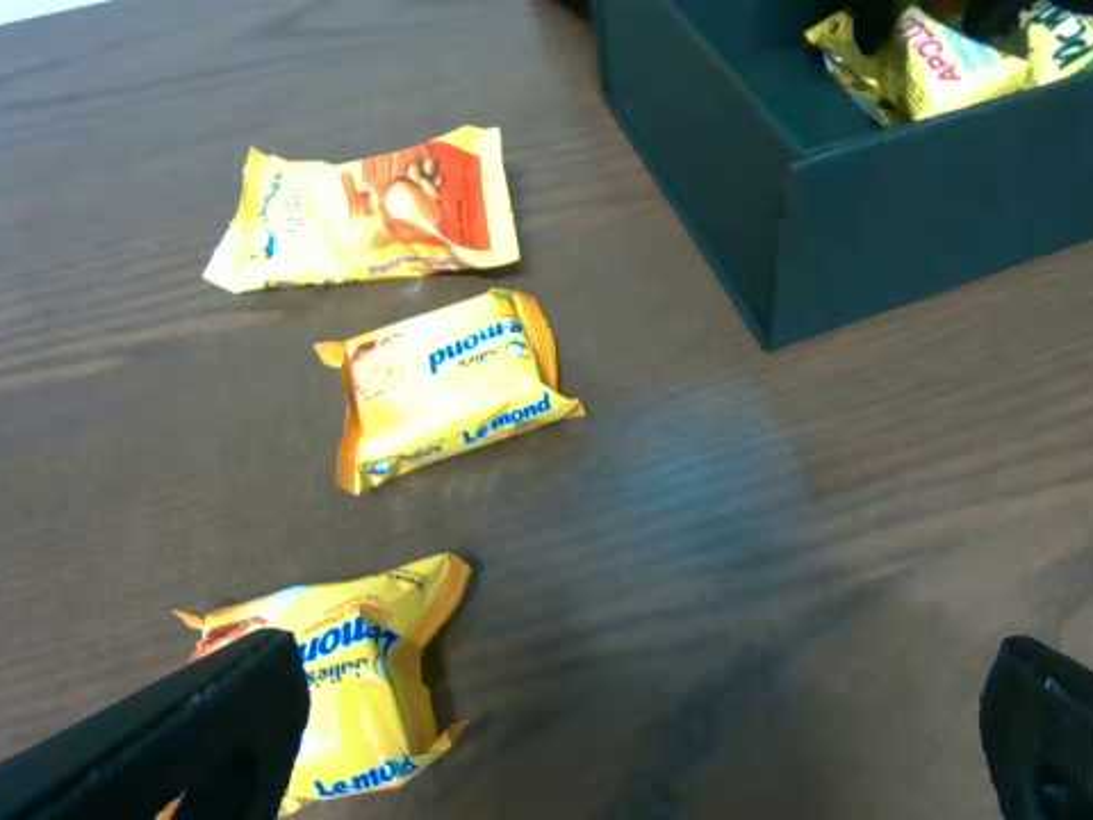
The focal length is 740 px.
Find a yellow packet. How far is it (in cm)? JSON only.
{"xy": [397, 215], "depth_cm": 28.0}
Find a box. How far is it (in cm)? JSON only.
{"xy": [848, 215], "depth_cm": 21.9}
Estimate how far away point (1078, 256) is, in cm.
27.8
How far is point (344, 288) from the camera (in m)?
0.299
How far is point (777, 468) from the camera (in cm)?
23.5
